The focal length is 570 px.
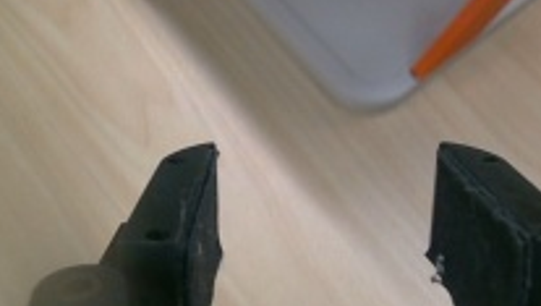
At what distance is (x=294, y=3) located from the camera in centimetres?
28.4

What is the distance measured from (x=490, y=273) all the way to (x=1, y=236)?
0.23 metres

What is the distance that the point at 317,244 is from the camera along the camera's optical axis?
24.7 centimetres

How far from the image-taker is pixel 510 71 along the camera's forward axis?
0.27 metres

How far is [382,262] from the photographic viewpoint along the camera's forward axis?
24.4 centimetres

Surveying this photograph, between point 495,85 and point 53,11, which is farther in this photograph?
point 53,11

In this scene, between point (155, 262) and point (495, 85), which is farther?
point (495, 85)

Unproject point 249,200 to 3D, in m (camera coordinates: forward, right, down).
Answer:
(0.255, -0.009, 0.021)

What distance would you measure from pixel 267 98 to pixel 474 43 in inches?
4.14

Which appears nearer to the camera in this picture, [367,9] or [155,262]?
[155,262]

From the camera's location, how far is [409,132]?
0.26m

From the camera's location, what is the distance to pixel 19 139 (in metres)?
0.27

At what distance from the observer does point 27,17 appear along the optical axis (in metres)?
0.29

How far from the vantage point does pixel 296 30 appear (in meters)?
0.28

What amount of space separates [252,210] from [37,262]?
0.315 feet

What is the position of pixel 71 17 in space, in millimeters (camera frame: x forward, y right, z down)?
(289, -101, -69)

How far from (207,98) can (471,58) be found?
0.13 metres

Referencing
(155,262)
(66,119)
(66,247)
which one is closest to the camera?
(155,262)

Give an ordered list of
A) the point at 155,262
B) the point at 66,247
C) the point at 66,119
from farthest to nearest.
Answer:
the point at 66,119 → the point at 66,247 → the point at 155,262

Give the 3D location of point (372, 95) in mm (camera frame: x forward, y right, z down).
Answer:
(264, 47, -27)

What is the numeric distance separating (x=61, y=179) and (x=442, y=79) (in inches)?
7.27

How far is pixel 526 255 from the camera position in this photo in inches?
2.84

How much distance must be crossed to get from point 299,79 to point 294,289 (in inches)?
3.88
